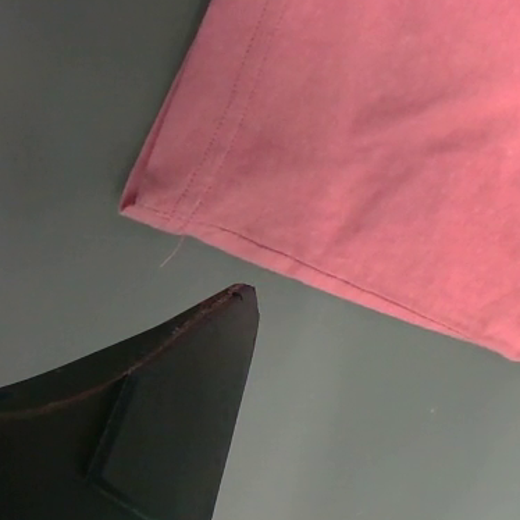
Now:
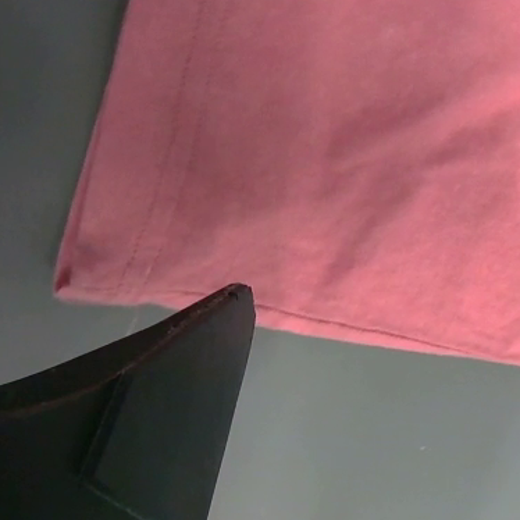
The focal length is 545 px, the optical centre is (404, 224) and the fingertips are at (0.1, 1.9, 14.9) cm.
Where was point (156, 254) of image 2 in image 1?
[206, 190]
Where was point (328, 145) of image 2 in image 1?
[351, 122]
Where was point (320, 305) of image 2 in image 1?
[329, 260]
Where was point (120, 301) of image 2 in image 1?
[170, 227]
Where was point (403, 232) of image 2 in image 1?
[405, 208]
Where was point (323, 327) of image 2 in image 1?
[329, 281]
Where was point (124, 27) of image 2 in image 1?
[209, 7]
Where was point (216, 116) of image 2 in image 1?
[267, 86]
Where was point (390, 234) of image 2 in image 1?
[393, 207]
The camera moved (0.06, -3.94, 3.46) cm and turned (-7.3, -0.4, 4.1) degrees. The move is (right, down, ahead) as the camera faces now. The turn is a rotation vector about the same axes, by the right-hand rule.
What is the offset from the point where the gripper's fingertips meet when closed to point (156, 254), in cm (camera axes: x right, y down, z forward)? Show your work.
Same point in image 1: (206, 190)
Lens distortion: small
Corrected for the turn = (206, 190) rotated by (7.3, 0.4, -4.1) degrees = (203, 134)
Disparity in y = 134 - 254 = -120 px
Pixels from centre = 134 - 224 = -90 px
Depth = (focal length × move down - pixels from centre × move ahead) / disparity = (545 × (-3.94) - (-90) × 3.46) / (-120) = (-2147.3 - (-311.4)) / (-120) = -1835.9 / (-120) = 15.3 cm
Right of the camera = (x - centre x) × depth / focal length = (156 - 404) × 15.3 / 545 = -7.0 cm
Down from the camera = (y - centre y) × depth / focal length = (254 - 224) × 15.3 / 545 = 0.8 cm
Offset = (right, down, depth) - fingertips = (-7.0, 0.8, 15.3) - (0.1, 1.9, 14.9) = (-7.1, -1.1, 0.4) cm
If I closed now, would that point be between the fingertips? no
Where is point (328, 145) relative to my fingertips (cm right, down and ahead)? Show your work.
Same point in image 1: (351, 122)
Lens distortion: small
Corrected for the turn = (351, 122) rotated by (7.3, 0.4, -4.1) degrees = (343, 52)
Disparity in y = 52 - 145 = -93 px
Pixels from centre = 52 - 224 = -172 px
Depth = (focal length × move down - pixels from centre × move ahead) / disparity = (545 × (-3.94) - (-172) × 3.46) / (-93) = (-2147.3 - (-595.12)) / (-93) = -1552.18 / (-93) = 16.7 cm
Right of the camera = (x - centre x) × depth / focal length = (328 - 404) × 16.7 / 545 = -2.3 cm
Down from the camera = (y - centre y) × depth / focal length = (145 - 224) × 16.7 / 545 = -2.4 cm
Offset = (right, down, depth) - fingertips = (-2.3, -2.4, 16.7) - (0.1, 1.9, 14.9) = (-2.4, -4.3, 1.8) cm
If I closed now, would that point be between the fingertips? no
